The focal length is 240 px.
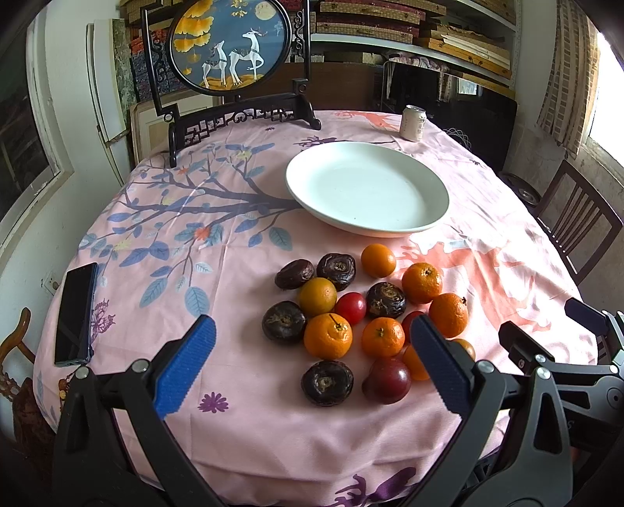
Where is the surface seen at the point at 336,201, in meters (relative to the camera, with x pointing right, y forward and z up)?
(0.035, 0.341, 0.067)

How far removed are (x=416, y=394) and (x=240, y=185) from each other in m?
0.384

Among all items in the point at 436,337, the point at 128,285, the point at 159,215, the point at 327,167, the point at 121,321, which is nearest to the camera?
the point at 436,337

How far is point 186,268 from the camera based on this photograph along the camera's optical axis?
0.861 ft

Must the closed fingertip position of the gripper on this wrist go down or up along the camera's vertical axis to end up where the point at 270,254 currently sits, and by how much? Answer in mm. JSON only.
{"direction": "up", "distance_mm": 26}

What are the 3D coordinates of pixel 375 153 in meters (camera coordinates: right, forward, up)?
(0.122, 0.425, 0.181)

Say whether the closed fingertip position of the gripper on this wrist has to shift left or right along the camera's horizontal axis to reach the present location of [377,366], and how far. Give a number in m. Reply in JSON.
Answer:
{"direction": "right", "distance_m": 0.051}

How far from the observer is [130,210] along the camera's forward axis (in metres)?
0.351

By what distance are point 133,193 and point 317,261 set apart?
0.410 meters

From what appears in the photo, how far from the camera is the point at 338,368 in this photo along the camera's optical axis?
6.84 inches

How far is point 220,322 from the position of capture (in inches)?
8.62

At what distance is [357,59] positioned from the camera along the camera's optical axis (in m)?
1.004

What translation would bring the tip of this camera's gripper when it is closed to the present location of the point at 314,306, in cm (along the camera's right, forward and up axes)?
(0.2, 7.9, -1.8)

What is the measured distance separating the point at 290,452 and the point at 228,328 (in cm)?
13.0

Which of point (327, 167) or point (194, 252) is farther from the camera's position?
point (327, 167)

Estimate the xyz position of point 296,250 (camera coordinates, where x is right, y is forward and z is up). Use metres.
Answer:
(-0.018, 0.287, -0.003)

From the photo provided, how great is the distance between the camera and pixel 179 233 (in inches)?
12.06

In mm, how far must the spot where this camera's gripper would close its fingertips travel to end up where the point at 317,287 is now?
84

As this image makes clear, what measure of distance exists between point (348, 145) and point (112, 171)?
1.423m

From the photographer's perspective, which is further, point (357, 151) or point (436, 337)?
point (357, 151)

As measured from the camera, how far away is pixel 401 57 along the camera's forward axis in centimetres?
97.6

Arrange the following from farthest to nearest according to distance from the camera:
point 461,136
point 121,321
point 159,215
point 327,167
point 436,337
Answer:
point 461,136 > point 327,167 > point 159,215 > point 121,321 > point 436,337

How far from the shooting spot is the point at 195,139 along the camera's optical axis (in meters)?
0.512

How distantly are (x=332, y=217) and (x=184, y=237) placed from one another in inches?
8.01

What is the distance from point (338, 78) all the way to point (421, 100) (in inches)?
18.32

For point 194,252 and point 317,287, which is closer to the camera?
point 317,287

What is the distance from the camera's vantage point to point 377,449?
0.134m
